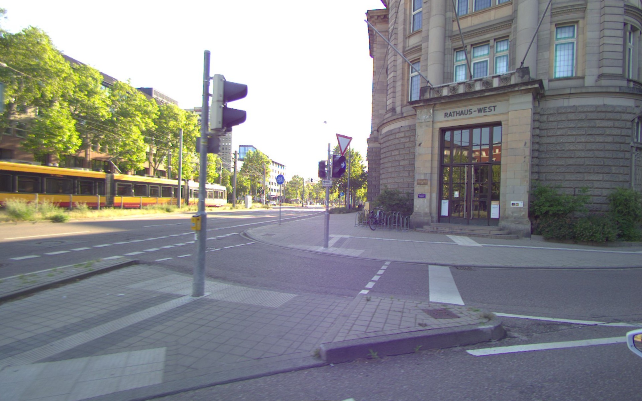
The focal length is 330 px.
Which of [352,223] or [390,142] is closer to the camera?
[352,223]

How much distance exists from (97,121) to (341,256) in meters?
46.3

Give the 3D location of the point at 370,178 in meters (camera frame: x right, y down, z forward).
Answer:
(4.09, -2.00, 28.70)

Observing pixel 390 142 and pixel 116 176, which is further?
pixel 116 176

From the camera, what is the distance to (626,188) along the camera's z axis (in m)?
14.5

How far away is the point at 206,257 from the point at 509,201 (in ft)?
46.5

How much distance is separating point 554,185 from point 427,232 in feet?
21.0

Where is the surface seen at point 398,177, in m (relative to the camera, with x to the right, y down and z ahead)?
(4.74, -1.55, 20.93)

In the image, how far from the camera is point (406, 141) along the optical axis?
2040 cm

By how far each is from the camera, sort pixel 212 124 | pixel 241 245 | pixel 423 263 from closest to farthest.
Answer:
1. pixel 212 124
2. pixel 423 263
3. pixel 241 245

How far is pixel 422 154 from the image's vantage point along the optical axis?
18.2 metres

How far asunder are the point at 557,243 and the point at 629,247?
2.45 meters

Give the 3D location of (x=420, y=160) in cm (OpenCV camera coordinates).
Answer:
(541, -224, 1832)

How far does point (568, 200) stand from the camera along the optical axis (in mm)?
14353

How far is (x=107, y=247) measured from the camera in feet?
28.6

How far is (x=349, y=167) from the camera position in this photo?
218 ft

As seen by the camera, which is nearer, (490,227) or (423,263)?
(423,263)

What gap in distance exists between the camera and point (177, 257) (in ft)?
25.8

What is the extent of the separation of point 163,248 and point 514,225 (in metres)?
14.9

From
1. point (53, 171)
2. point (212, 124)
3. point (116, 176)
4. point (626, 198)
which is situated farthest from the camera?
point (116, 176)

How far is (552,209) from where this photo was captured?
14.5 meters

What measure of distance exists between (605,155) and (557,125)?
2.48m

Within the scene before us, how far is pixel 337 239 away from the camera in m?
12.4
